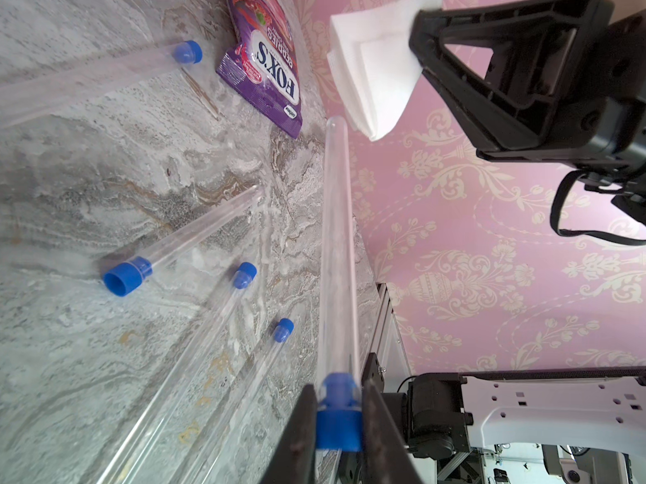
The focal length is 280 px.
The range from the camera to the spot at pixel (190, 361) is 19.7 cm.
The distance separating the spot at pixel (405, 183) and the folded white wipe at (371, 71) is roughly 50.2 cm.
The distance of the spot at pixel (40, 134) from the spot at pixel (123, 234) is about 5.8 cm.
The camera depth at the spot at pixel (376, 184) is 62.5 cm.
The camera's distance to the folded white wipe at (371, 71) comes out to 12.8 cm.
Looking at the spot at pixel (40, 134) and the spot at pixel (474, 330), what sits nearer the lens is the spot at pixel (40, 134).
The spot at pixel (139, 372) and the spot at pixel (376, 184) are 54.5 cm apart.
